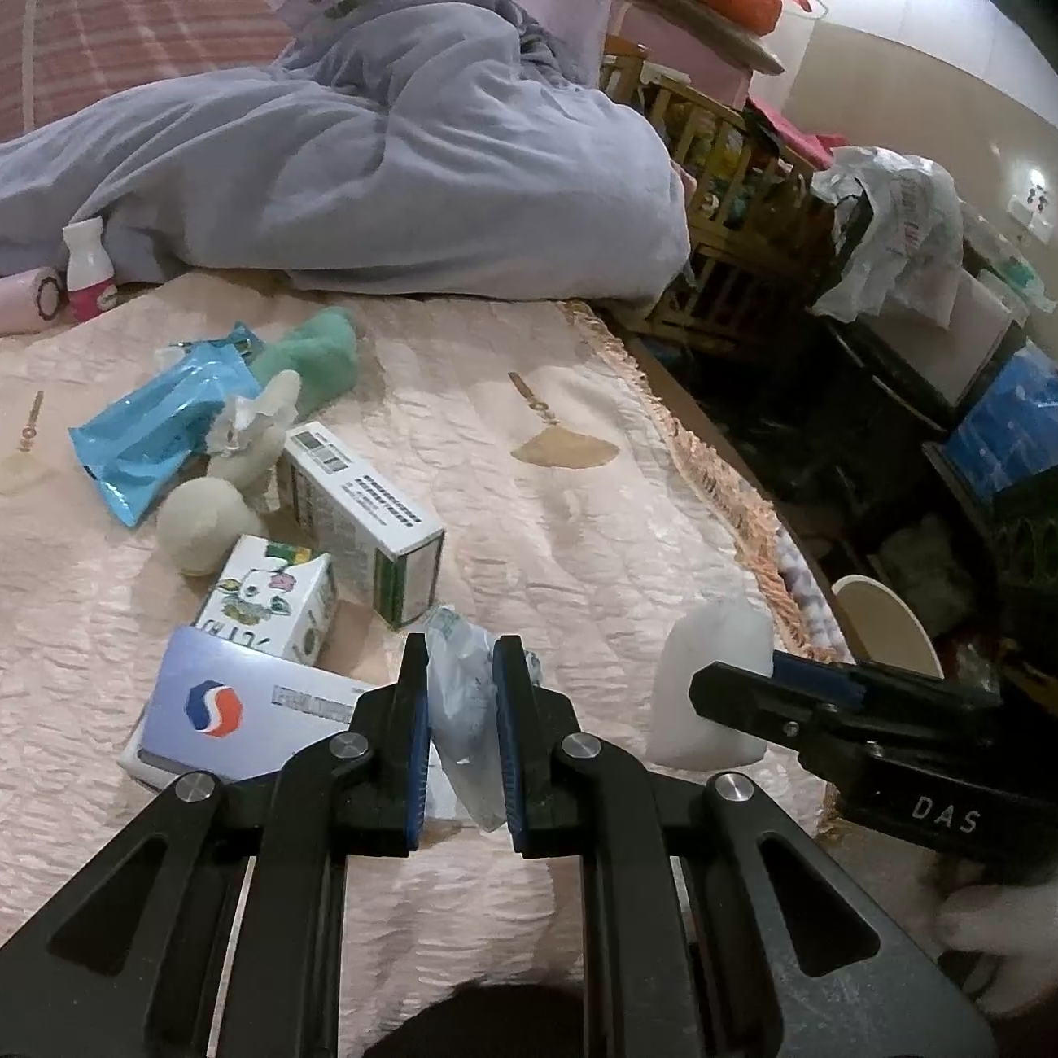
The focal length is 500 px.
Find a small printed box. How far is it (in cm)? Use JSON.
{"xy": [384, 545], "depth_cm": 19.6}
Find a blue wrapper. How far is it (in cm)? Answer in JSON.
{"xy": [135, 446], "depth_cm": 24.4}
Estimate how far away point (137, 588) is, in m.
0.220
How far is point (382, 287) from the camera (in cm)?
37.3
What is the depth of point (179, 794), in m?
0.062
